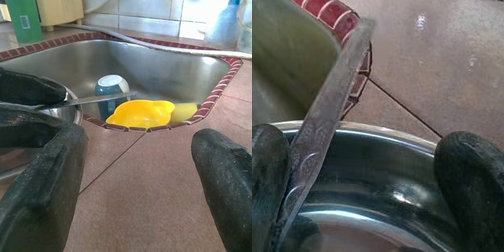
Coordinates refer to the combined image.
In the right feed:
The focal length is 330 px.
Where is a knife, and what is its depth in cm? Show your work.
Location: (332, 98)
Endpoints: (302, 123), (332, 135)
Apparent size = √((332 - 302)² + (135 - 123)²) = 32 px
Real size ≈ 1.1 cm
Distance = focal length · real size / apparent size = 330 · 1.1 / 32 = 11.3 cm
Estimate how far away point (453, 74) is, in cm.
18.0
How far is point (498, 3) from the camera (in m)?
0.233
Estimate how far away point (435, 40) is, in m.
0.202
